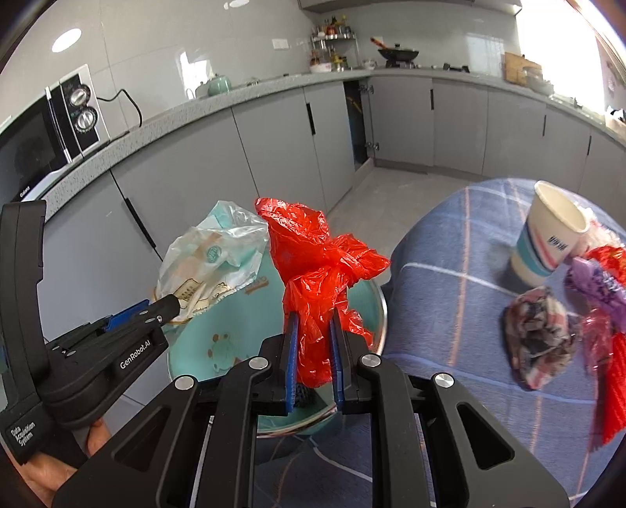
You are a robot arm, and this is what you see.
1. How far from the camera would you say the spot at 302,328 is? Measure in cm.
11.2 centimeters
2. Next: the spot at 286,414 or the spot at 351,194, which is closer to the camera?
the spot at 286,414
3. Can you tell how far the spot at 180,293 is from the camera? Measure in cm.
16.7 centimeters
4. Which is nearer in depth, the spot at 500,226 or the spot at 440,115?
the spot at 500,226
